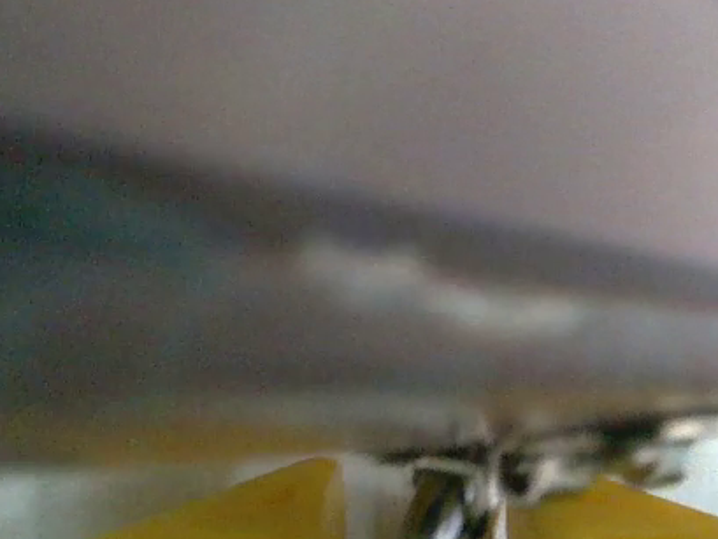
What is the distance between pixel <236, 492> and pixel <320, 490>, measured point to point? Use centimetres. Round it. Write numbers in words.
One centimetre

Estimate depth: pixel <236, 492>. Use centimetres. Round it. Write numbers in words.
Eight centimetres

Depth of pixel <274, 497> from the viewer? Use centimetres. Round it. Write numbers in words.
Eight centimetres

